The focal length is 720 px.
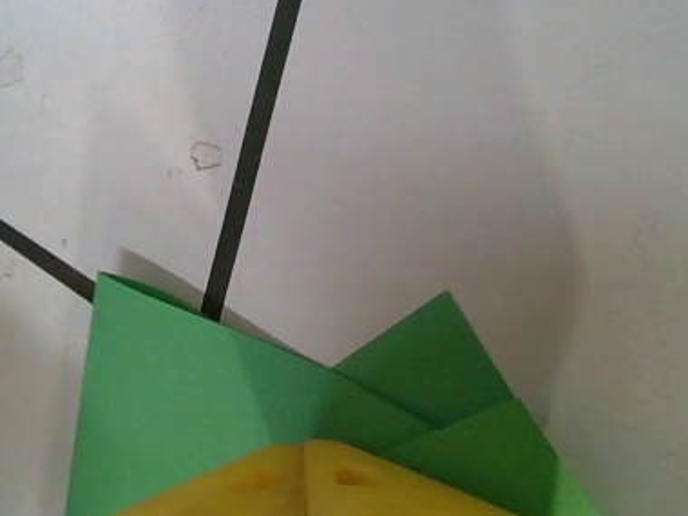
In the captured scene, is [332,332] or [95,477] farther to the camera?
[95,477]

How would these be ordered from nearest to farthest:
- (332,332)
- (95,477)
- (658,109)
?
(658,109)
(332,332)
(95,477)

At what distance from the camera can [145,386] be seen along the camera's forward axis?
0.111m

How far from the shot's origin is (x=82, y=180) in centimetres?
11.9

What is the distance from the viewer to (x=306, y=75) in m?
0.092

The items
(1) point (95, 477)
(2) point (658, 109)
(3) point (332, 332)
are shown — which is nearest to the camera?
(2) point (658, 109)

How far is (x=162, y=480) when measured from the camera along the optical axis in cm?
11.1

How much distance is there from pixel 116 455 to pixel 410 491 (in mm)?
60

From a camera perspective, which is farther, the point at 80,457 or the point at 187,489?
the point at 80,457

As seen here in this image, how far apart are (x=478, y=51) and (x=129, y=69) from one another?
59mm

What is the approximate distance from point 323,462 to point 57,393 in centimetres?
6.7

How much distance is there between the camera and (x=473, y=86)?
3.16 inches

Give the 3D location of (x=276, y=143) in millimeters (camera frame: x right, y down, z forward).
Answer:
(-9, -16, 96)

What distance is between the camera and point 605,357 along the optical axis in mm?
75

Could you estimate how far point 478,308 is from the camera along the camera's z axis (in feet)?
0.271

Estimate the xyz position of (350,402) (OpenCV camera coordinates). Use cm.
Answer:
(0.1, 1.8, 9.1)

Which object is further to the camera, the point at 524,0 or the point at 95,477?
the point at 95,477

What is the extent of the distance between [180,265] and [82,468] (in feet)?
0.142

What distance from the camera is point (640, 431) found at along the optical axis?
0.074 m

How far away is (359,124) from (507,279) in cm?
2.6

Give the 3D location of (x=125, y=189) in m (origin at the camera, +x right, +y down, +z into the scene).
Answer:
(-0.036, -0.011, 0.114)

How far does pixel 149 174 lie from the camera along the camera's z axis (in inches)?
4.34
